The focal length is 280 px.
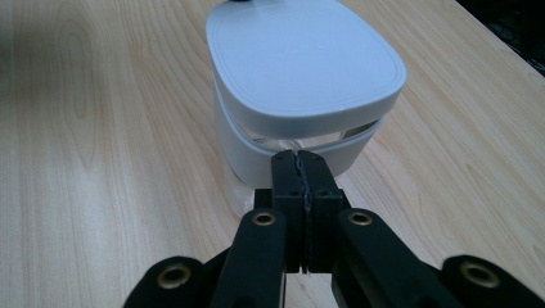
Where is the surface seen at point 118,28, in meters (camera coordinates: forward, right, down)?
(0.278, -0.153, -0.125)

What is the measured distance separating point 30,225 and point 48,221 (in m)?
0.010

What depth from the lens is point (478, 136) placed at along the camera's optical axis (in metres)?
0.269

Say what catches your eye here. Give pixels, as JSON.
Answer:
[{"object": "lid", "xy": [302, 58]}, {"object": "white collar", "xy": [241, 150]}]

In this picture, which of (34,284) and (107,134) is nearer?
(34,284)

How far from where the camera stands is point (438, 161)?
249 millimetres

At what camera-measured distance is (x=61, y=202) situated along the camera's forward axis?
0.190m

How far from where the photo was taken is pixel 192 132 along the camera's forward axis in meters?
0.230

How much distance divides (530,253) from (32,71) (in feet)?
1.426

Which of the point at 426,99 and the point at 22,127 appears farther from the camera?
the point at 426,99

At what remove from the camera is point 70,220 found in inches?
7.30

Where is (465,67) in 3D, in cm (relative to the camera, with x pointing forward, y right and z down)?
(31.9, 22.3, -10.0)

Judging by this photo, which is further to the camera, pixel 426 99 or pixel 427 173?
pixel 426 99

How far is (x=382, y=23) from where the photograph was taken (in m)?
0.338

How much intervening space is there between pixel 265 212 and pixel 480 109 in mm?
312

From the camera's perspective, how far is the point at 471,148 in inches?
10.26

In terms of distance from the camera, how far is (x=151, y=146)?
8.63 inches

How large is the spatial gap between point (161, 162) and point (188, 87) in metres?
0.077
